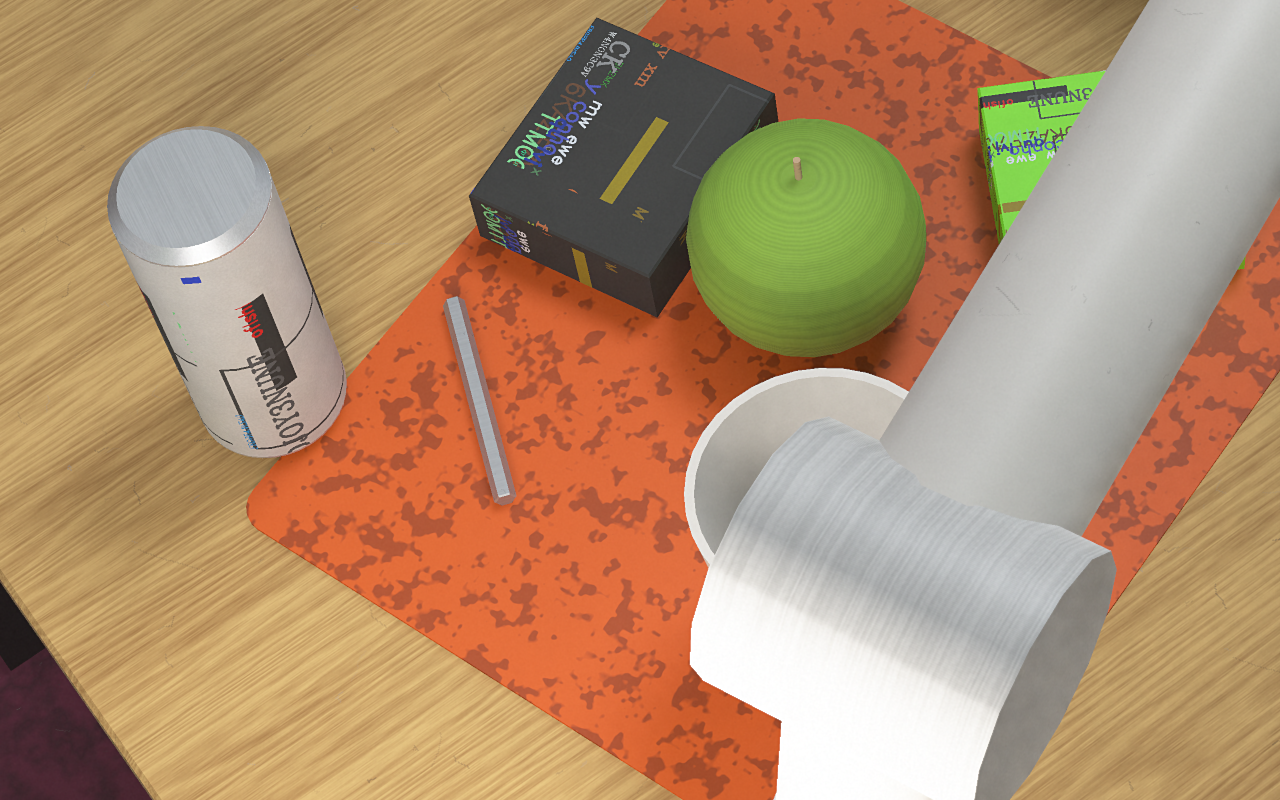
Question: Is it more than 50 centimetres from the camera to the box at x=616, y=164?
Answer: yes

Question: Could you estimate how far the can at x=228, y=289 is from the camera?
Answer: Its depth is about 101.7 centimetres.

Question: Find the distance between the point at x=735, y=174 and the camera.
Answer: Depth: 106.7 centimetres.

